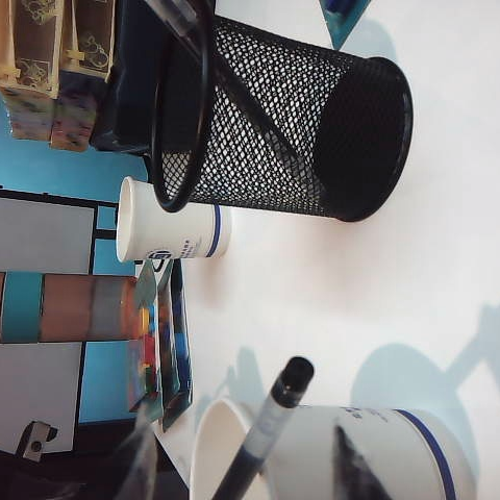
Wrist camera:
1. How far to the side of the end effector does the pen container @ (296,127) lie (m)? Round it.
0.01 to the right
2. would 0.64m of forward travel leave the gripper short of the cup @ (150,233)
no
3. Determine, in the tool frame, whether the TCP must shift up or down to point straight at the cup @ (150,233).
down
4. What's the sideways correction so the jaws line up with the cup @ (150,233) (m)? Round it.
0.10 to the left
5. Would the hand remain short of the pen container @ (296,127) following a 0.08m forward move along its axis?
yes
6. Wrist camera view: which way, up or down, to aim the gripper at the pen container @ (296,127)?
up
